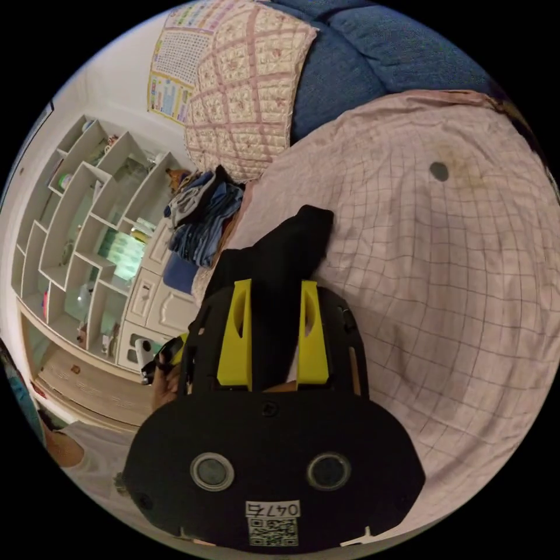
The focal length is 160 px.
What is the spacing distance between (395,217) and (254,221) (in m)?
0.436

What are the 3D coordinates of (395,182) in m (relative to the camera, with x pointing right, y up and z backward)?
(0.150, 0.134, -0.160)

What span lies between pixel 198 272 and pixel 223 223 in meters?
0.437

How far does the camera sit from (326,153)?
1.063ft

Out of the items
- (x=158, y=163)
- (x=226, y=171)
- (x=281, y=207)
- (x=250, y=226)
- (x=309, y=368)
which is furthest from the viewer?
(x=158, y=163)

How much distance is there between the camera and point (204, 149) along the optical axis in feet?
2.190

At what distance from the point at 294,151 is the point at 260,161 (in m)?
0.199

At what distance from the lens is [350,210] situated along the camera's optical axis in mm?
214

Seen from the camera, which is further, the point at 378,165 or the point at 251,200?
the point at 251,200

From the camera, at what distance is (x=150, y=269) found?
3.835 ft

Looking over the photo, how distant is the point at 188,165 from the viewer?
1.205m

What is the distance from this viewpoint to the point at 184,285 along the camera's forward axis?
1043 mm

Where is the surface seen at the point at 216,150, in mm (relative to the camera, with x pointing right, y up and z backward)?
(-332, 672, -616)

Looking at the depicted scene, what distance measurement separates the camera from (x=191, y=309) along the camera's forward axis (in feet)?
4.841

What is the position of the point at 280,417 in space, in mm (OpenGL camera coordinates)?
(-1, -43, -43)

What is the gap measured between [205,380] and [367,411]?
0.064 metres

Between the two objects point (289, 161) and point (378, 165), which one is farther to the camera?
point (289, 161)

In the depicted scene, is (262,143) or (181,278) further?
(181,278)

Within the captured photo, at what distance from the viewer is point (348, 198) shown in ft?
0.736

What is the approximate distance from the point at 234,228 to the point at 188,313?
1.182 m

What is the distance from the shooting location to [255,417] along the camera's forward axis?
0.042 m

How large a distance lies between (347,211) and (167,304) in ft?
5.416

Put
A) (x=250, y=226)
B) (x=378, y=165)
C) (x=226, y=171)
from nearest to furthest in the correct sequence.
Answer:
(x=378, y=165)
(x=250, y=226)
(x=226, y=171)
